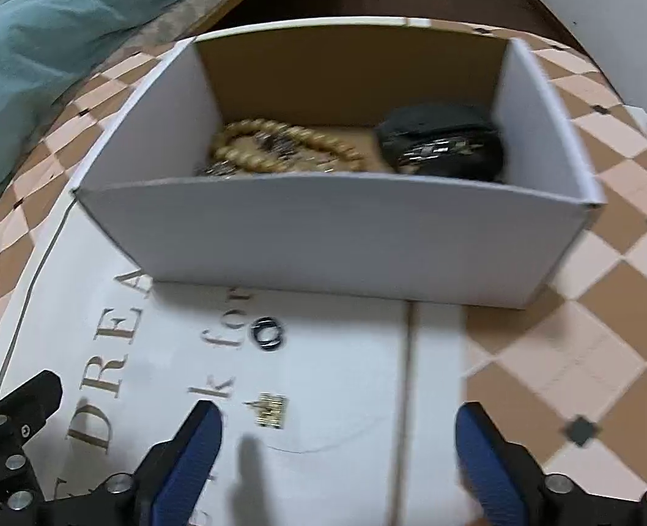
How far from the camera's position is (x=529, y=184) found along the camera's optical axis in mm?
141

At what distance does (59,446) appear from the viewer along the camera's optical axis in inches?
5.26

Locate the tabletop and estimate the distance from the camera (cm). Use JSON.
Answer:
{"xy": [341, 504], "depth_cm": 11.5}

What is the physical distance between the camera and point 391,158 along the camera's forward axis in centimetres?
14.4

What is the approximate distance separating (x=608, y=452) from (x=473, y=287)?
94mm

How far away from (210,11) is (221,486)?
761 millimetres

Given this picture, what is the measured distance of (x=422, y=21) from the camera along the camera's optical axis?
320 mm

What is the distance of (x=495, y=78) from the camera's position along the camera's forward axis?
172 mm

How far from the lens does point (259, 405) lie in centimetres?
13.8

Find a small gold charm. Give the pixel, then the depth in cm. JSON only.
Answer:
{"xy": [269, 410], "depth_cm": 13.7}

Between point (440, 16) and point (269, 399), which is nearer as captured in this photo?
point (269, 399)

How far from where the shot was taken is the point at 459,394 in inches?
5.19

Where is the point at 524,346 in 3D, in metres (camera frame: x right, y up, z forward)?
(0.084, -0.033, 0.138)

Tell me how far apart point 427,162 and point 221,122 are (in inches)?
5.68

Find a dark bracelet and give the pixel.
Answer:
[442, 143]

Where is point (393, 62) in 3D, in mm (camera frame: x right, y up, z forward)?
(36, 108, 179)

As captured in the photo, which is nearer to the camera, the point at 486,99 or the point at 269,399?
the point at 269,399

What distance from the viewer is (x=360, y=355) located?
5.73 inches

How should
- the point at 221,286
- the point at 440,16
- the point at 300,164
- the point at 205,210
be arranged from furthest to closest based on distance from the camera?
the point at 440,16 > the point at 300,164 > the point at 221,286 > the point at 205,210

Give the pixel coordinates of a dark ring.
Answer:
(268, 331)

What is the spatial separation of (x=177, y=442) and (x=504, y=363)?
0.123 m
